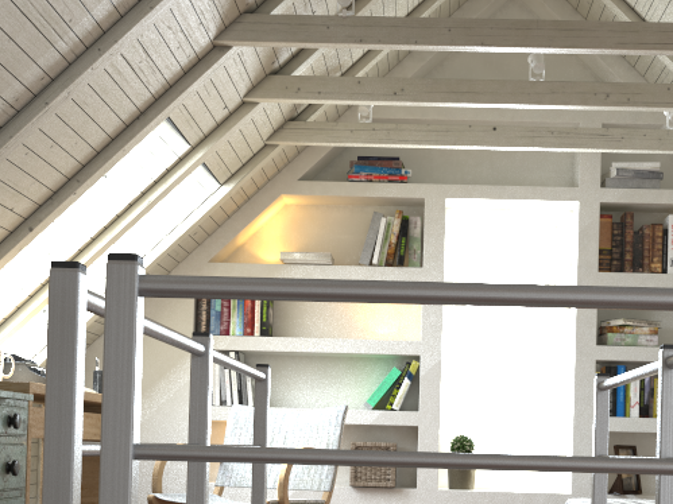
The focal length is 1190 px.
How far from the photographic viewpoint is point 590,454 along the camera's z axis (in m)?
5.22

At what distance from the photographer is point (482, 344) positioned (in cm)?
569

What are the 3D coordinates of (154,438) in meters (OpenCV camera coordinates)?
(-0.83, 0.85, 5.37)

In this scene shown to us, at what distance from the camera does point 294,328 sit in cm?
561

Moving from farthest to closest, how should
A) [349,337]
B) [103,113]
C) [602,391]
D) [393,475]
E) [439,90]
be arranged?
[349,337] → [393,475] → [439,90] → [103,113] → [602,391]

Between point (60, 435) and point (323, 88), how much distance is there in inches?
128

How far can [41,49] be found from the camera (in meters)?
3.09

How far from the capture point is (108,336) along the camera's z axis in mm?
1208

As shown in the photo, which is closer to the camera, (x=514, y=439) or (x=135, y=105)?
(x=135, y=105)

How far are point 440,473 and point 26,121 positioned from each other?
290 cm

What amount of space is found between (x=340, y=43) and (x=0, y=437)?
1565 millimetres

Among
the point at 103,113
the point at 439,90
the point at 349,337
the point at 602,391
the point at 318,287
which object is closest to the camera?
the point at 318,287

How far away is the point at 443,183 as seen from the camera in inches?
223

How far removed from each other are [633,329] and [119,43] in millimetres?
2926

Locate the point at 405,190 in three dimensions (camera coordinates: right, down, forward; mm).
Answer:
(315, -273, 5476)

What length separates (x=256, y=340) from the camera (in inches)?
213

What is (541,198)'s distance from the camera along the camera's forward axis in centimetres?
542

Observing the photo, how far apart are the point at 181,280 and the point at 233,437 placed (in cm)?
339

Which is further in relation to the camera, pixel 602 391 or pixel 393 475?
pixel 393 475

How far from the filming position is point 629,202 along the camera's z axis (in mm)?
5395

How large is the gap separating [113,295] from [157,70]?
101 inches

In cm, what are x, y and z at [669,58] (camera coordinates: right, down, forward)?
(137, -79, 499)
